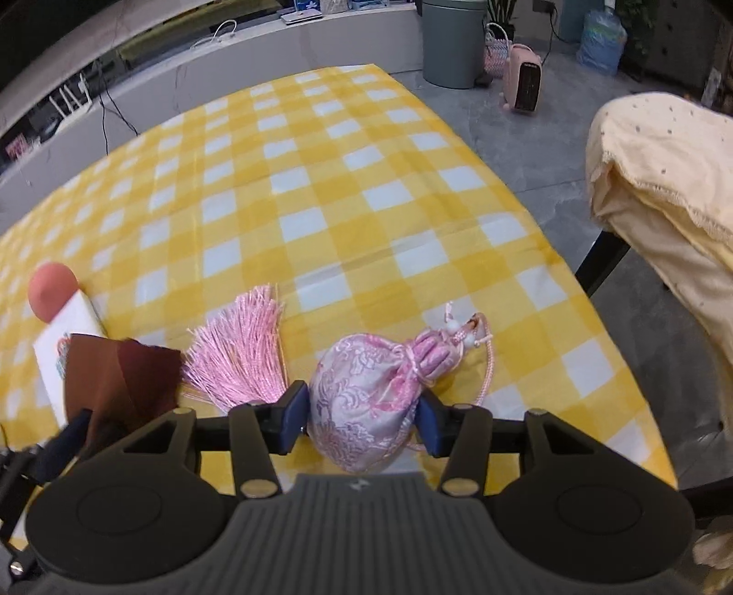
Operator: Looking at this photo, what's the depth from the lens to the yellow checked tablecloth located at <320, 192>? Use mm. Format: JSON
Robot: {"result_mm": 231}
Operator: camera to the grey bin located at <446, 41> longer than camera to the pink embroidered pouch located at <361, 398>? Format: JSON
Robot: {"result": true}
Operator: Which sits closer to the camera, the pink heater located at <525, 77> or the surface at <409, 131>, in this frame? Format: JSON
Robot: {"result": "surface at <409, 131>"}
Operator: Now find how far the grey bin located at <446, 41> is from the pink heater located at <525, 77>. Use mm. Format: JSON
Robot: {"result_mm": 307}
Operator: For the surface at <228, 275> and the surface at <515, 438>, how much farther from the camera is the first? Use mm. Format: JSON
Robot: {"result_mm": 123}
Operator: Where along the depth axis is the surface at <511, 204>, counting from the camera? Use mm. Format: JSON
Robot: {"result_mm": 210}
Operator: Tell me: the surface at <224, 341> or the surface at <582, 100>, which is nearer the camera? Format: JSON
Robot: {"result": "surface at <224, 341>"}
